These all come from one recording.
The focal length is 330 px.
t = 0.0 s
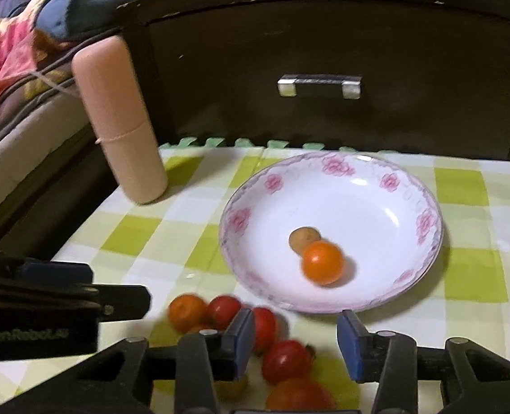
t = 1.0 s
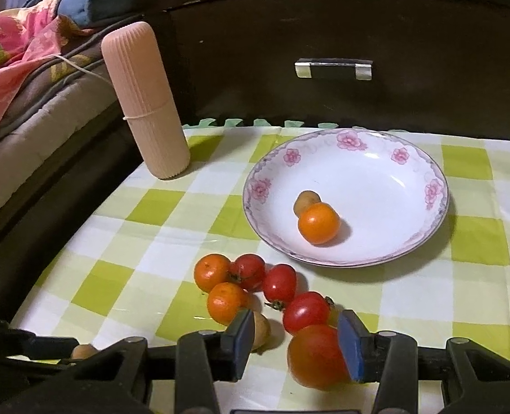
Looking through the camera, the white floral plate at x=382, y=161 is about 32.7 cm away.
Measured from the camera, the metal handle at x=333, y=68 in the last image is 35.5 cm away.
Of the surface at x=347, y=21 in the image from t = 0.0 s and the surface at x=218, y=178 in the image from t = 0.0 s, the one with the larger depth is the surface at x=218, y=178 in the image from t = 0.0 s.
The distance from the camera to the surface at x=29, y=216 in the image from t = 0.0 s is 32.8 cm.
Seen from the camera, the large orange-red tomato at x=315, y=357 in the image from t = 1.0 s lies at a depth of 17.7 cm.
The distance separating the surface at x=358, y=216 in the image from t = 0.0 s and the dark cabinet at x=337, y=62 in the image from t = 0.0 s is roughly 16.9 cm.
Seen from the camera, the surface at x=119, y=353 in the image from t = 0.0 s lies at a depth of 8.1 cm.
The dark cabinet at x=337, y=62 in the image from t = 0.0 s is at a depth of 33.0 cm.
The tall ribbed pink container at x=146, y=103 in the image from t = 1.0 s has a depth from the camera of 33.3 cm.
